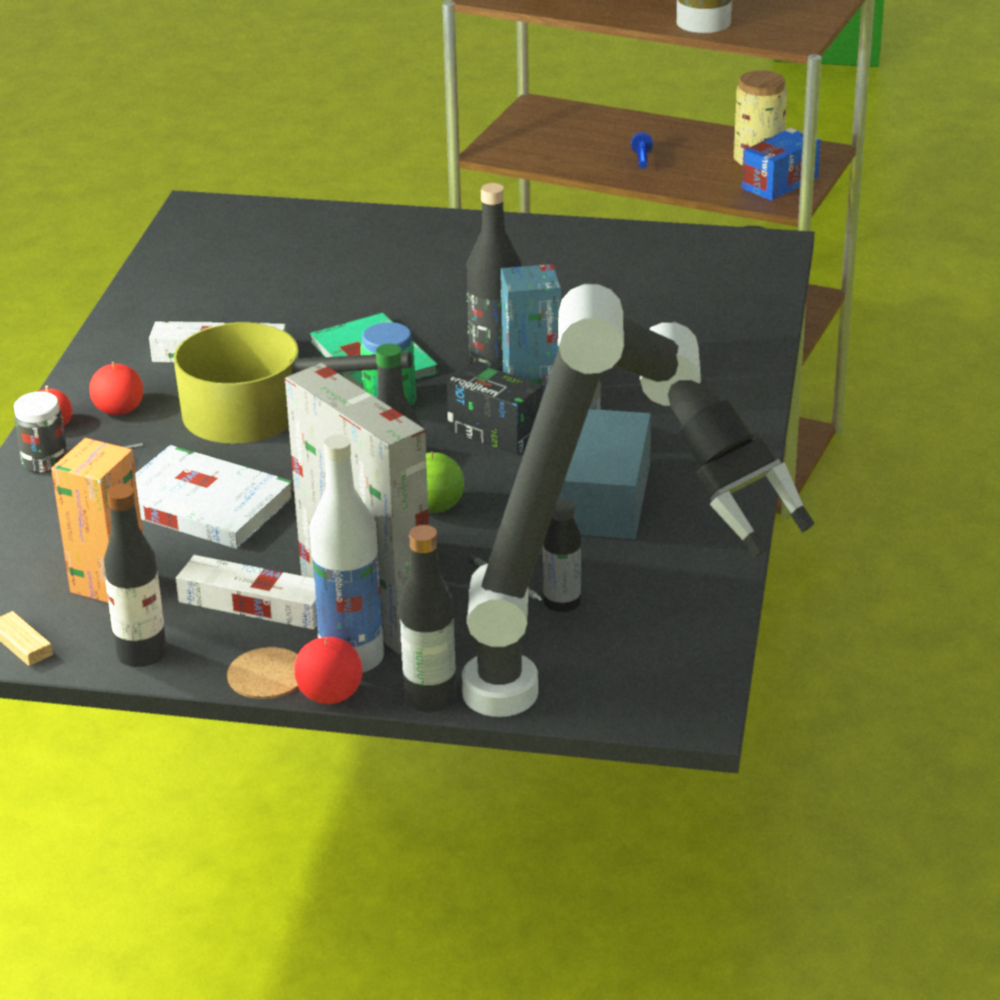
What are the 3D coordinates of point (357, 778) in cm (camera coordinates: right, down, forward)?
(-21.9, 42.9, 352.7)

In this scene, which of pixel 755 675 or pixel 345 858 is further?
pixel 755 675

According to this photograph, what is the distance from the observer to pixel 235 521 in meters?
2.932

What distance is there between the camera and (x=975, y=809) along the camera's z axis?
344.1cm

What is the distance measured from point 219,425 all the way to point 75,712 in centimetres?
76.9

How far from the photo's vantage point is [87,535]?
2785 mm

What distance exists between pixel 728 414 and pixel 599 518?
1.366ft

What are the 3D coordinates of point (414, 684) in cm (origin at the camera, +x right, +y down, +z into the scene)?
(-9.8, 21.1, 262.7)

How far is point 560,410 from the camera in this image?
242.0 cm

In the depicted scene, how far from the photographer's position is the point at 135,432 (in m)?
3.163

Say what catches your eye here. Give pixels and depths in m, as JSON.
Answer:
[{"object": "box", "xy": [248, 591], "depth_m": 2.782}]

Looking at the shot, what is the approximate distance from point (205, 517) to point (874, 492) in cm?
161.2

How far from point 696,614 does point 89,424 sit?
93.2cm

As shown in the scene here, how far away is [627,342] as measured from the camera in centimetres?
241.5

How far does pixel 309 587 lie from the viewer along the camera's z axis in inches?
109.71

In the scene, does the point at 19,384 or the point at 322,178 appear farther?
the point at 322,178

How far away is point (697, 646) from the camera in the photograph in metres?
2.737
